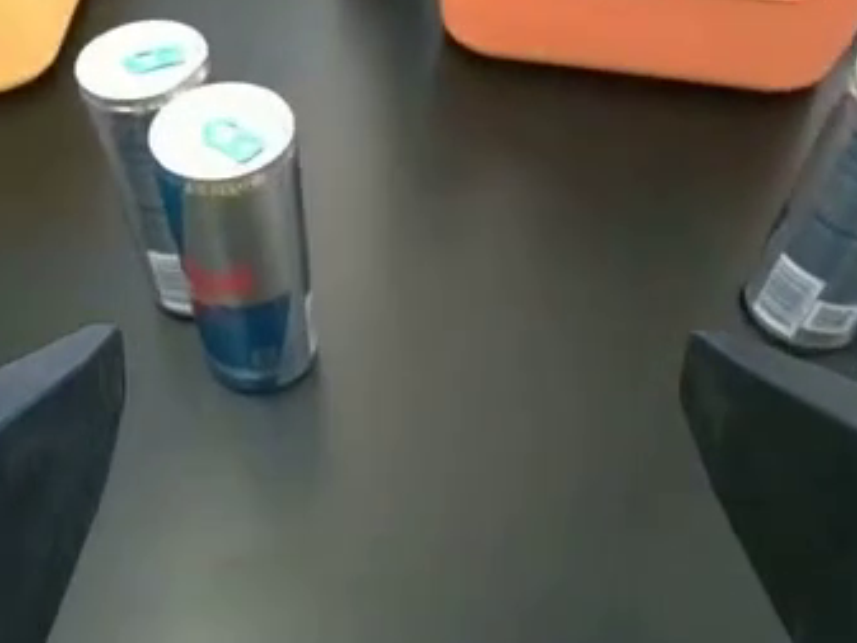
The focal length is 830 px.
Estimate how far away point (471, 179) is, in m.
0.47
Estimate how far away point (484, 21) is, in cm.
50.5
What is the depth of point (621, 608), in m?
0.31
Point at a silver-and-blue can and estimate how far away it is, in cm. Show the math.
Position in the image: (225, 130)
Endpoints: (178, 243), (302, 231)
Apparent span = sqrt((302 - 178)^2 + (243 - 231)^2) = 125 px
Real span: about 4.7 cm
Depth = focal length * real span / apparent span = 830 * 4.7 / 125 = 31.2 cm
